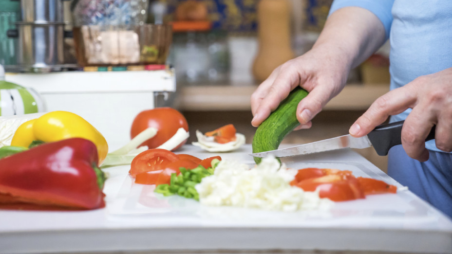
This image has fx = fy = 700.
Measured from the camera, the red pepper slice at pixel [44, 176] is 0.727 m away.
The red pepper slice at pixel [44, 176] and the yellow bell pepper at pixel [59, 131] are 0.128 m apart.
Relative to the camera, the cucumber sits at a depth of 0.907 m.
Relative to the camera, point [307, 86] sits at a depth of 0.936 m.
